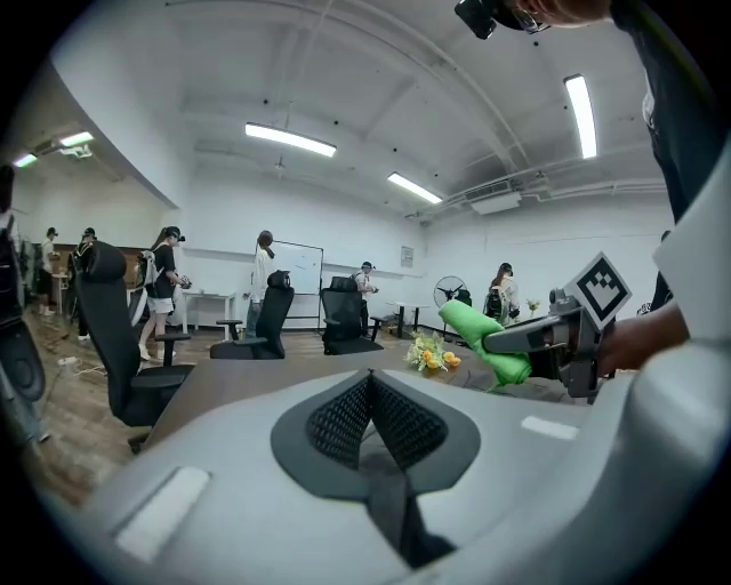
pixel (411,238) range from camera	440.4 cm
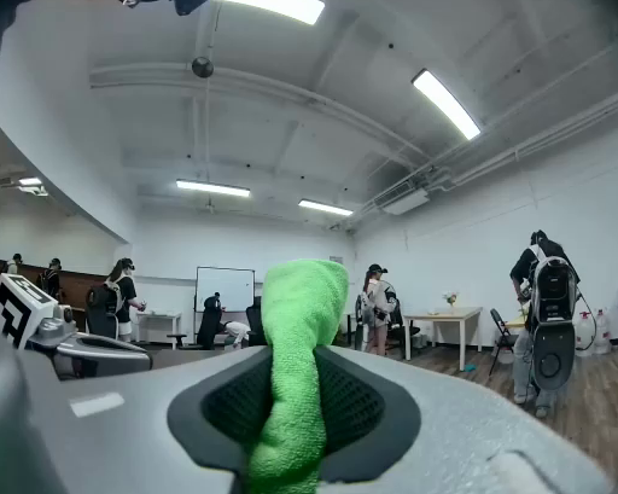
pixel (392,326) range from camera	293.4 cm
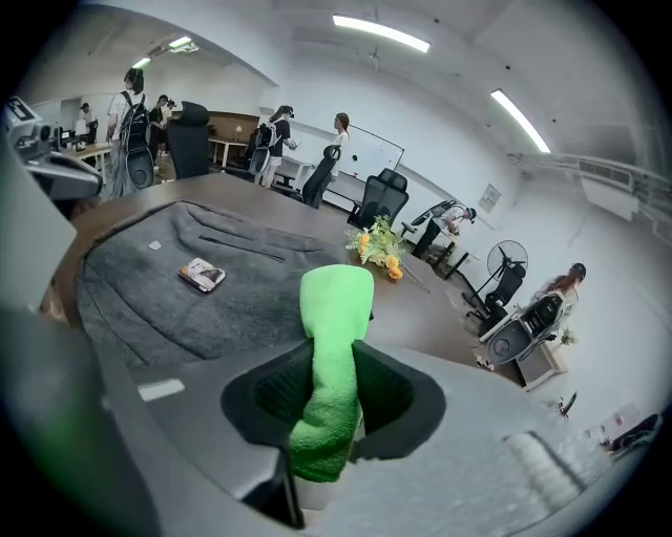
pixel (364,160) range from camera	258.2 cm
